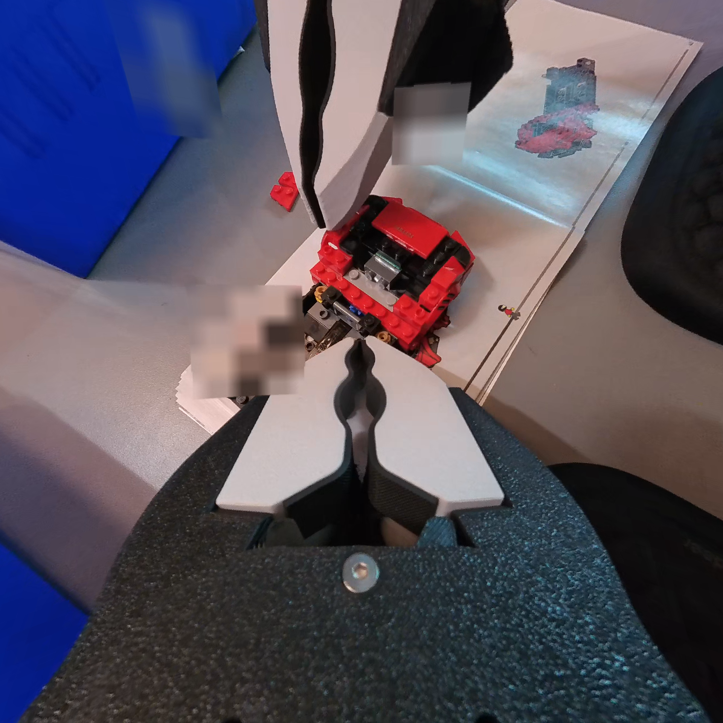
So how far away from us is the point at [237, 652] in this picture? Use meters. approximately 0.042 meters
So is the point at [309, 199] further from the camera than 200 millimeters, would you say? no
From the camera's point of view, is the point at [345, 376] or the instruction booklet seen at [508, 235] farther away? the instruction booklet seen at [508, 235]
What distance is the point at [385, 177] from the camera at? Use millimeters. approximately 187 millimeters
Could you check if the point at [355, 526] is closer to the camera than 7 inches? yes
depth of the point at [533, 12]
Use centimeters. approximately 22.5 centimeters
